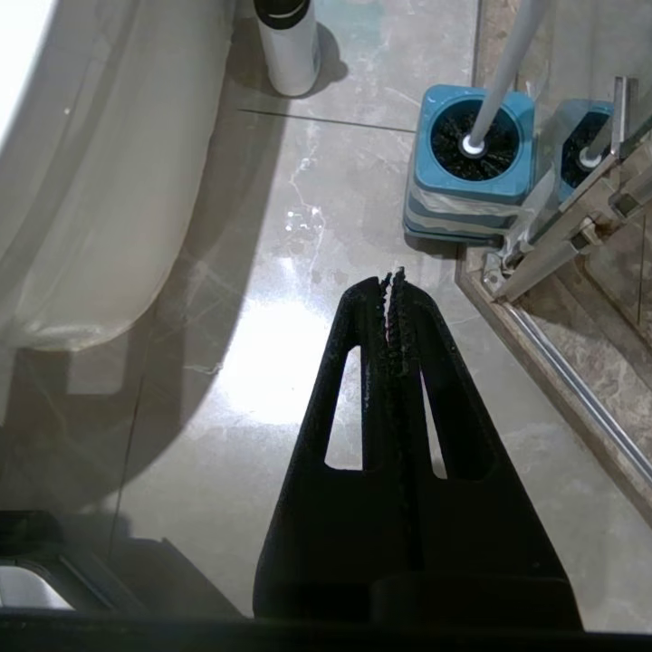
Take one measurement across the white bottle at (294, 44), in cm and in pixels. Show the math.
Real size ≈ 6.0 cm
Opposite edges: (263, 50), (318, 40)
Apparent size = √((318 - 263)² + (50 - 40)²) = 56 px
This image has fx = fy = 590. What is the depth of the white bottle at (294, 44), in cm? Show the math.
Depth = focal length · real size / apparent size = 590 · 6.0 / 56 = 63.2 cm
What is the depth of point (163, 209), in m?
0.623
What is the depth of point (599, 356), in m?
0.605
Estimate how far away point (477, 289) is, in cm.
62.5
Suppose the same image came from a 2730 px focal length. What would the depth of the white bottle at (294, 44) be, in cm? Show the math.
Depth = focal length · real size / apparent size = 2730 · 6.0 / 56 = 292.5 cm
